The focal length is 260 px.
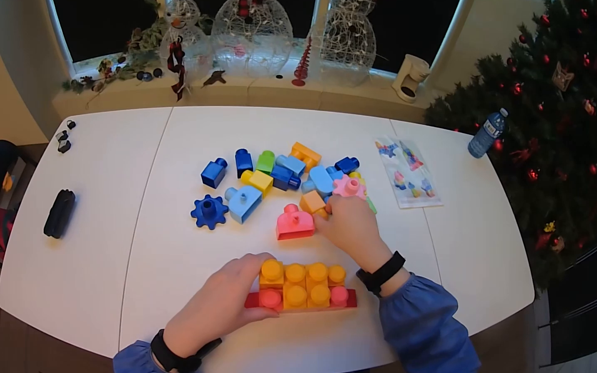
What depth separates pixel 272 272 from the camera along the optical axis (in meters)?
0.30

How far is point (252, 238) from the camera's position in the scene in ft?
1.42

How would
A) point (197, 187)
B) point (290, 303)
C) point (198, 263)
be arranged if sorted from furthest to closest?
point (197, 187) → point (198, 263) → point (290, 303)

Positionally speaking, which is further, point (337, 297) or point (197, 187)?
point (197, 187)

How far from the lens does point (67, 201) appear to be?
364mm

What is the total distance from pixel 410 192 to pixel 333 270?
0.989 ft

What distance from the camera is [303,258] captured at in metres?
0.43

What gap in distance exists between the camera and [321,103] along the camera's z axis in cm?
134.7

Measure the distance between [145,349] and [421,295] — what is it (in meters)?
0.38

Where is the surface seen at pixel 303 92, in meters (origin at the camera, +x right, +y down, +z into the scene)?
(0.034, -0.489, 1.275)

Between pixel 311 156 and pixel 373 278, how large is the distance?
27.3cm

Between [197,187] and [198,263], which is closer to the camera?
[198,263]

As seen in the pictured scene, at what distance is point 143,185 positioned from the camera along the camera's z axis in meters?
0.45

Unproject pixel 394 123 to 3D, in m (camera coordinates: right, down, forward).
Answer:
(0.273, -0.176, 0.674)

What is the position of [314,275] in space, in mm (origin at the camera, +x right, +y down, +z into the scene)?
(23, 117, 325)

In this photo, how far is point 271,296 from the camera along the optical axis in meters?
0.32

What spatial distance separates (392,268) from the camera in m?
0.33

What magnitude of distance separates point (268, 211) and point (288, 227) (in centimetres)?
6.1

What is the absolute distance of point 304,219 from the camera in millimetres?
429

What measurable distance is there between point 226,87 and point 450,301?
1.28 metres

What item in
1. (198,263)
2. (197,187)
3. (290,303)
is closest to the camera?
(290,303)

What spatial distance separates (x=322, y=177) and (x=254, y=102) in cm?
95.5
